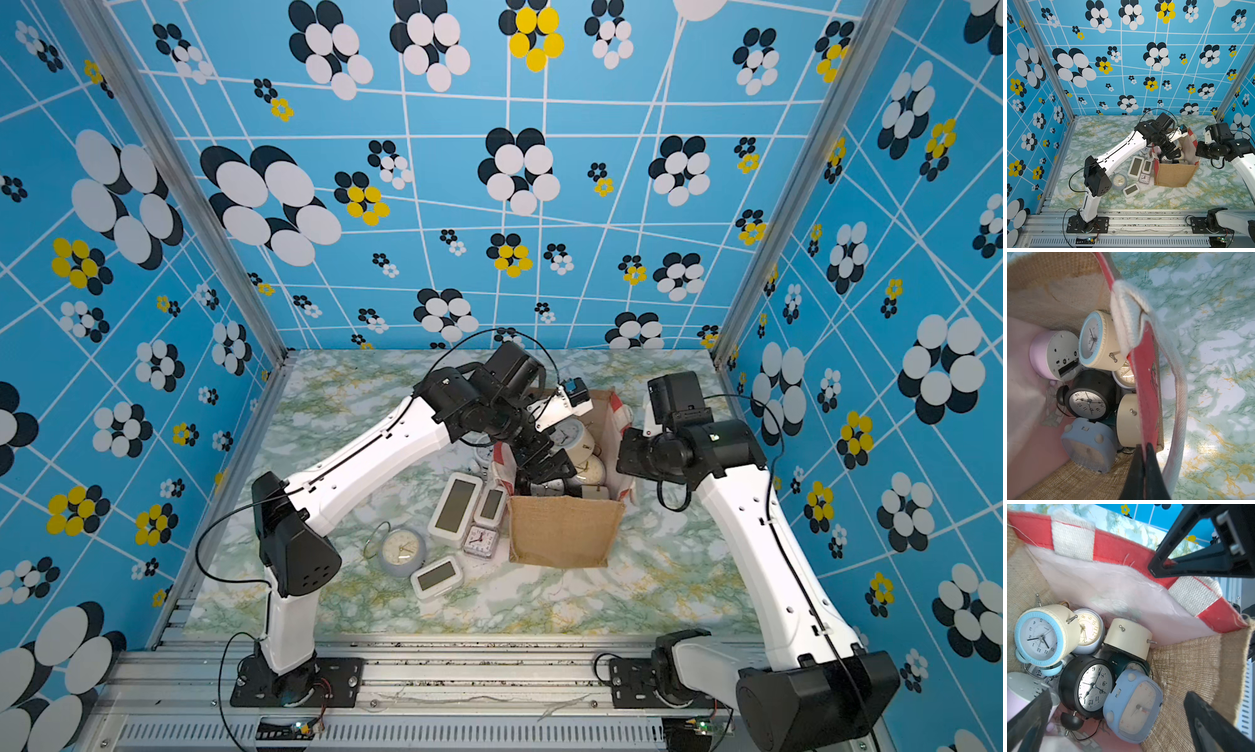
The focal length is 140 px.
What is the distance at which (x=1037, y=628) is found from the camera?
0.195m

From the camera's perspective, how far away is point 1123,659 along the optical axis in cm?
27.5

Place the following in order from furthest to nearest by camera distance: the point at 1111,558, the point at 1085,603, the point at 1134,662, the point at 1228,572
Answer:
1. the point at 1134,662
2. the point at 1085,603
3. the point at 1111,558
4. the point at 1228,572

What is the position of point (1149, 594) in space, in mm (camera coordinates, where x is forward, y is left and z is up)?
(183, -23, 41)

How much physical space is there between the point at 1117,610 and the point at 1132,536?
0.300m

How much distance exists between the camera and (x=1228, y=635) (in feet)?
0.524

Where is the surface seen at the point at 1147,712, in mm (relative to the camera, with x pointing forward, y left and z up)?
(243, -27, -131)

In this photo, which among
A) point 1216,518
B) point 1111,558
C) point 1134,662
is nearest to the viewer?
point 1216,518

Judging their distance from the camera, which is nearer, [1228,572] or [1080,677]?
[1228,572]

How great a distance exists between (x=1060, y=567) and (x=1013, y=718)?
148 millimetres

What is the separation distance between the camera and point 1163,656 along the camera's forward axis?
0.883 ft

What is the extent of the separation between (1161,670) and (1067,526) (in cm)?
24.9

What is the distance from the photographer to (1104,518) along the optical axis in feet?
1.351

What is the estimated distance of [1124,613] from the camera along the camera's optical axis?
247mm

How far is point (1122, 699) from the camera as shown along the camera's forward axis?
0.221m

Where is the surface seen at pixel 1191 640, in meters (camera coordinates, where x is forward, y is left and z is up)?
(0.212, -0.084, -0.016)

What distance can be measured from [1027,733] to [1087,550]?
0.144 meters

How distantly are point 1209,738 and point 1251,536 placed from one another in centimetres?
10.6

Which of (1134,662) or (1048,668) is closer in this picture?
(1048,668)

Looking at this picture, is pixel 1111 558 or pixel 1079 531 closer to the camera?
pixel 1079 531

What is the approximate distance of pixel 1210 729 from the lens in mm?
77

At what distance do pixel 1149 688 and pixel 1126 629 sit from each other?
0.099 metres

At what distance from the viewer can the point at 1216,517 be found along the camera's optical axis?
8.4 centimetres
